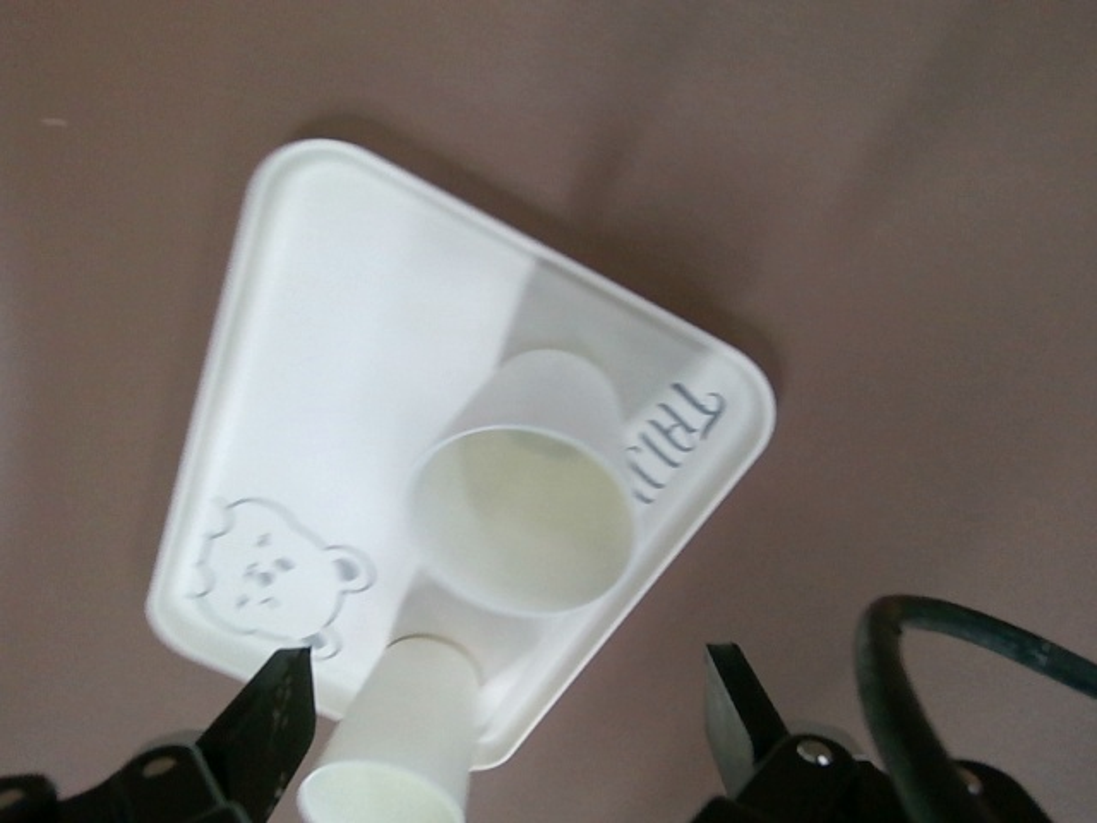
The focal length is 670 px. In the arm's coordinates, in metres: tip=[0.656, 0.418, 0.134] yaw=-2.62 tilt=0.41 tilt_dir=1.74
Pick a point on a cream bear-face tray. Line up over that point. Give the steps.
Cream bear-face tray: at (379, 299)
Going straight down, the gripper lands at: (571, 399)
Error right in the picture ~ -0.078 m
Error up in the picture ~ 0.043 m
Picture right, in the arm's axes = (cos(yaw), sin(yaw)) = (cos(-2.62), sin(-2.62)) = (-0.867, -0.498)
Picture up, in the arm's axes = (-sin(yaw), cos(yaw)) = (0.498, -0.867)
Move = error right * picture right + error up * picture up = -0.078 * (-0.867, -0.498) + 0.043 * (0.498, -0.867) = (0.089, 0.002) m
Target = tip + move = (0.656, 0.418) + (0.089, 0.002) = (0.745, 0.420) m
Length of the move = sqrt(0.089**2 + 0.002**2) = 0.089 m
Lined up before the move (within 0.02 m)? 0.089 >= 0.02, so no
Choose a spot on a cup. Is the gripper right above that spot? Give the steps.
Cup: at (398, 755)
Going straight down, the gripper lands at: (571, 399)
Error right in the picture ~ -0.066 m
Error up in the picture ~ -0.139 m
Picture right, in the arm's axes = (cos(yaw), sin(yaw)) = (cos(-2.62), sin(-2.62)) = (-0.867, -0.498)
Picture up, in the arm's axes = (-sin(yaw), cos(yaw)) = (0.498, -0.867)
Move = error right * picture right + error up * picture up = -0.066 * (-0.867, -0.498) + (-0.139) * (0.498, -0.867) = (-0.012, 0.153) m
Target = tip + move = (0.656, 0.418) + (-0.012, 0.153) = (0.644, 0.571) m
Length of the move = sqrt((-0.012)**2 + 0.153**2) = 0.153 m
Lined up (within 0.02 m)? 0.153 >= 0.02, so no
